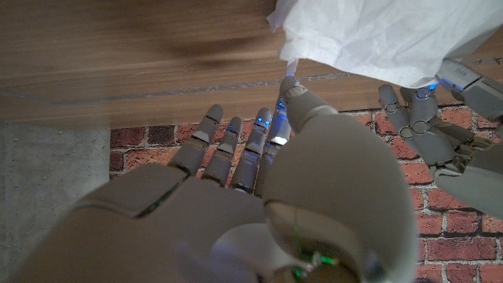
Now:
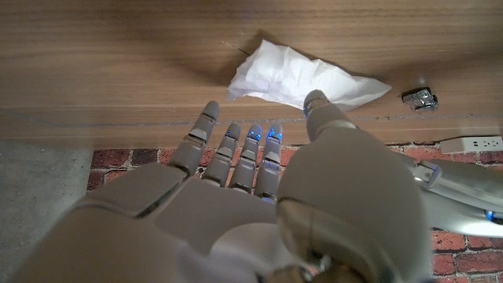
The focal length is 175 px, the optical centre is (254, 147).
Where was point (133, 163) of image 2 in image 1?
[150, 141]
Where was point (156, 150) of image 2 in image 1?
[172, 126]
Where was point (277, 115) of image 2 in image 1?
[326, 68]
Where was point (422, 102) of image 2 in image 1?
out of view
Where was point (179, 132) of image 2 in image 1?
[195, 104]
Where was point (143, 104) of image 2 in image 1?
[144, 62]
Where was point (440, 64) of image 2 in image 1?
out of view
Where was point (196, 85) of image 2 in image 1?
[214, 16]
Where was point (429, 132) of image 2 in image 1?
out of view
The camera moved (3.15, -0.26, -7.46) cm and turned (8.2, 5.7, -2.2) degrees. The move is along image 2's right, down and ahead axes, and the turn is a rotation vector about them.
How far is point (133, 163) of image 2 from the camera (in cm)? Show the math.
Match in image 1: (150, 141)
Lens distortion: small
Corrected for the turn = (150, 141) rotated by (-8.2, -5.7, 2.2) degrees = (124, 162)
Disparity in x = 124 - 133 = -9 px, too small to triangulate
Depth: about 58.6 cm
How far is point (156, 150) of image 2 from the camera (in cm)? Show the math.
Match in image 1: (172, 126)
Lens distortion: small
Corrected for the turn = (172, 126) rotated by (-8.2, -5.7, 2.2) degrees = (151, 147)
Disparity in x = 151 - 156 = -5 px, too small to triangulate
Depth: about 59.6 cm
